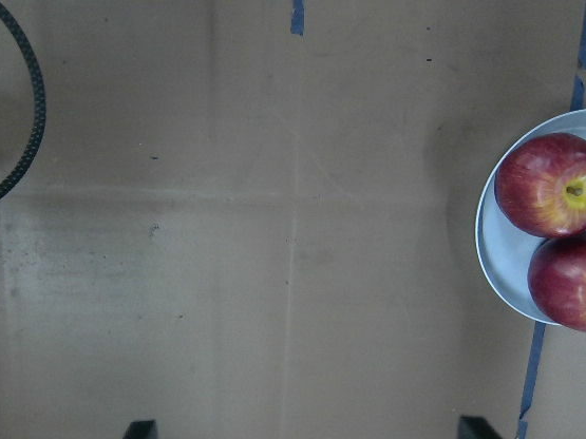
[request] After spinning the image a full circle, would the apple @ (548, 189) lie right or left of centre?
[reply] right
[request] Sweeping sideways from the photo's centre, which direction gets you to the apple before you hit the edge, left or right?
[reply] right
